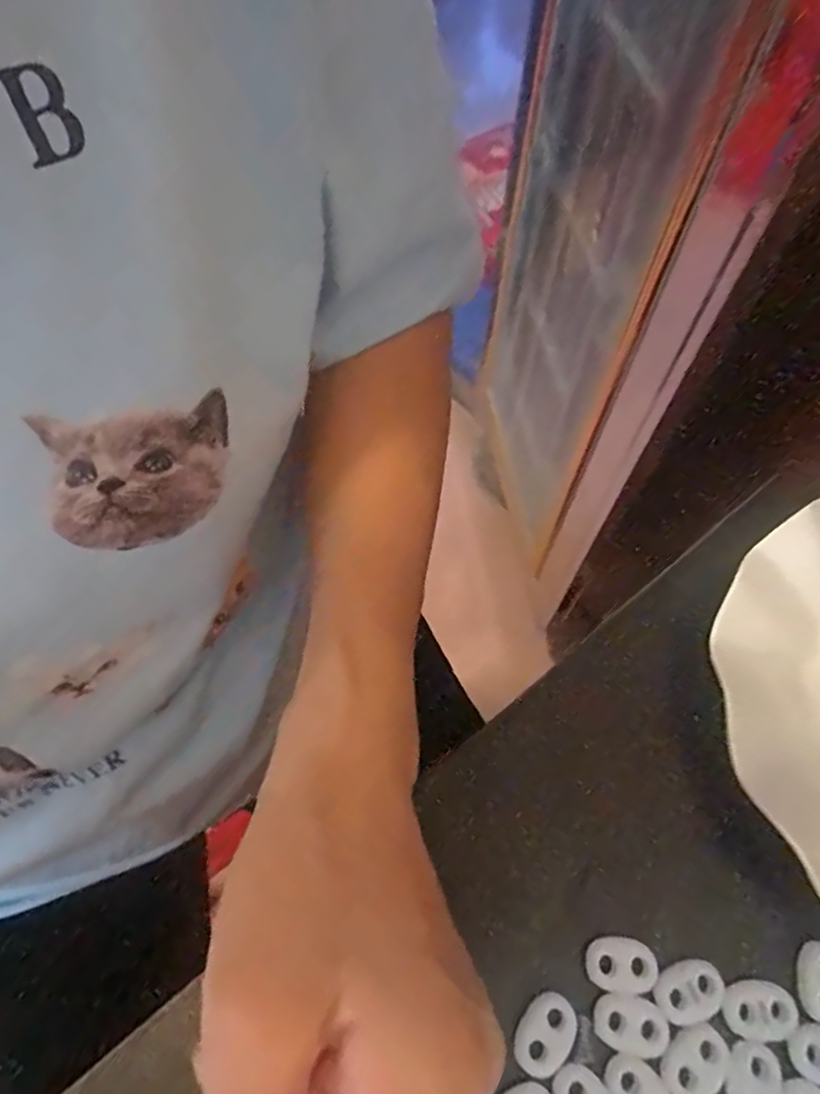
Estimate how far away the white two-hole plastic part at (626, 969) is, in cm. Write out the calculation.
Edge pixels: (584, 966), (658, 966)
True size ≈ 2.4 cm
Size in pixels = 658 − 584 = 74 px
Focal length ≈ 600 px
Depth = focal length × true size ÷ size in pixels = 600 × 2.4 ÷ 74 = 19.5 cm
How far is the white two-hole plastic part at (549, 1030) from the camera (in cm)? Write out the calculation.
Edge pixels: (545, 992), (545, 1079)
True size ≈ 2.7 cm
Size in pixels = 1079 − 992 = 87 px
Depth = focal length × true size ÷ size in pixels = 600 × 2.7 ÷ 87 = 18.6 cm
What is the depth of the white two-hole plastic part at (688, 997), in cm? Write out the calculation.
Edge pixels: (652, 992), (724, 992)
True size ≈ 2.3 cm
Size in pixels = 724 − 652 = 72 px
Depth = focal length × true size ÷ size in pixels = 600 × 2.3 ÷ 72 = 19.2 cm
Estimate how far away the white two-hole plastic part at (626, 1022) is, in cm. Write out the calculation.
Edge pixels: (593, 1026), (669, 1026)
True size ≈ 2.3 cm
Size in pixels = 669 − 593 = 76 px
Depth = focal length × true size ÷ size in pixels = 600 × 2.3 ÷ 76 = 18.2 cm
